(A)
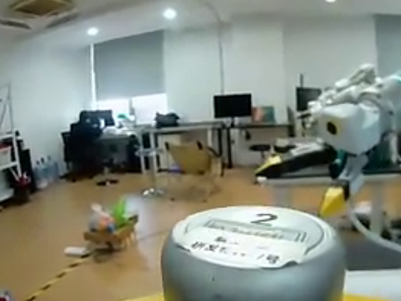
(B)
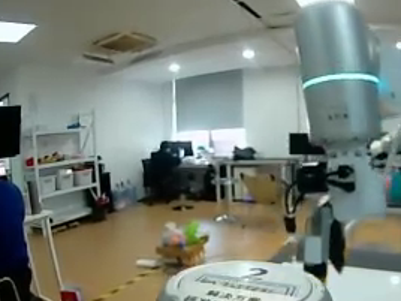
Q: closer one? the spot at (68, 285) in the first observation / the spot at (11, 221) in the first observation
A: The spot at (68, 285) in the first observation
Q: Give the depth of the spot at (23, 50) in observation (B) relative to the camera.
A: 12.4 feet
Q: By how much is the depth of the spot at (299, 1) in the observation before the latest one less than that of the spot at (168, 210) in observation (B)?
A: 3.4 feet
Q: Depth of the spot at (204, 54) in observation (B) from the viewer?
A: 16.1 feet
